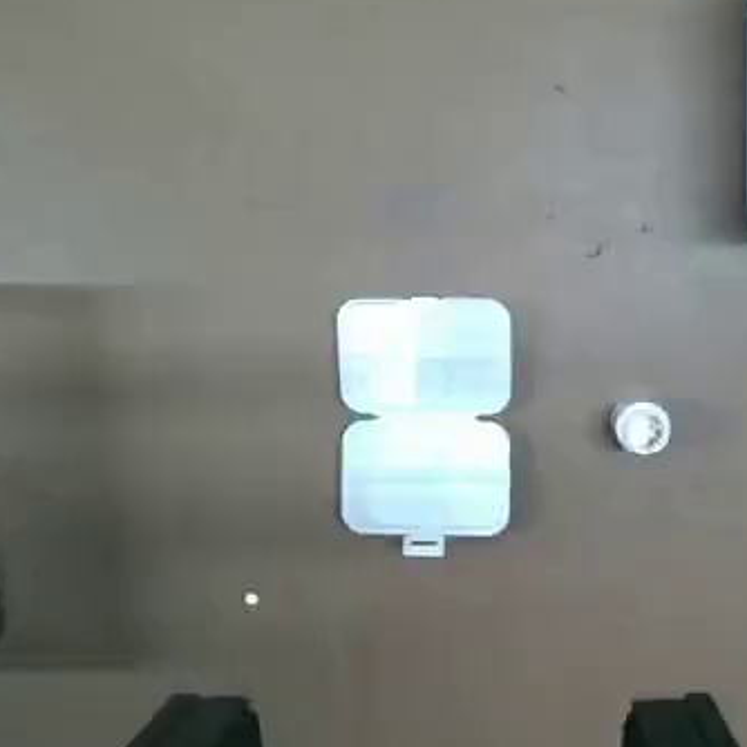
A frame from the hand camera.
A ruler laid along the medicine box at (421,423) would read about 16.4 cm.
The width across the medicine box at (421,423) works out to 9.8 cm.
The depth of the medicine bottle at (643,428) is 53.6 cm.
